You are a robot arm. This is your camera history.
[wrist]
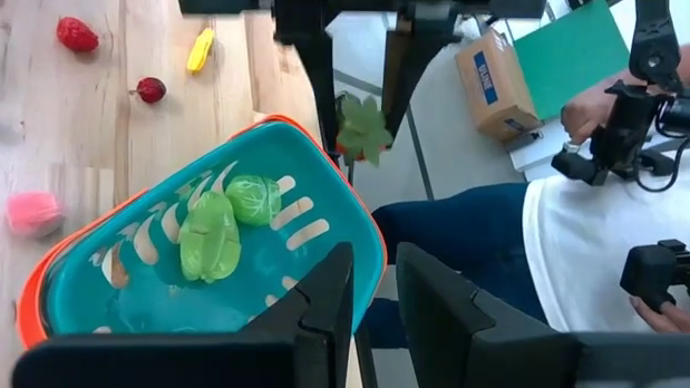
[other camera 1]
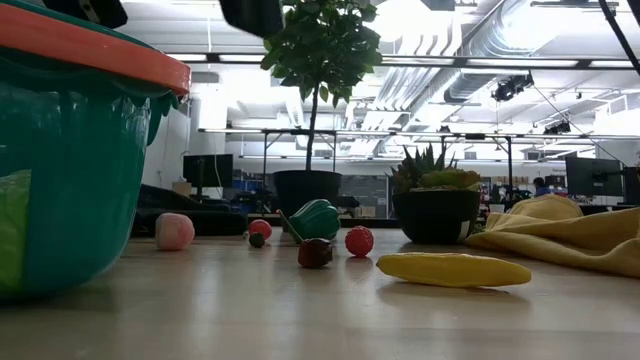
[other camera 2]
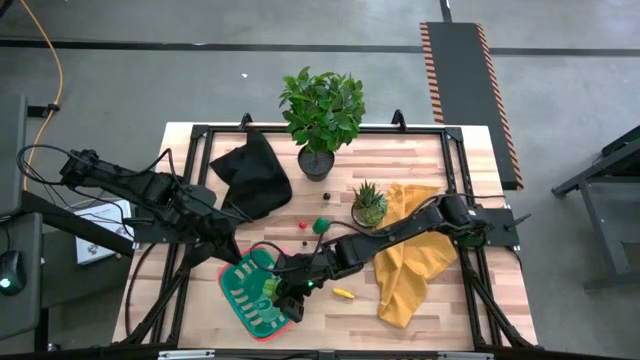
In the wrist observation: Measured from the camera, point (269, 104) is 16.9 inches away.
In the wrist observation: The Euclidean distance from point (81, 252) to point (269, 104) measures 11.3 inches.
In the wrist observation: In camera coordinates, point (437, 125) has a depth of 102.0 inches.
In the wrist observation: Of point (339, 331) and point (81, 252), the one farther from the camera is point (81, 252).
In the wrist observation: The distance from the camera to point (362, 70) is 86.5 inches.
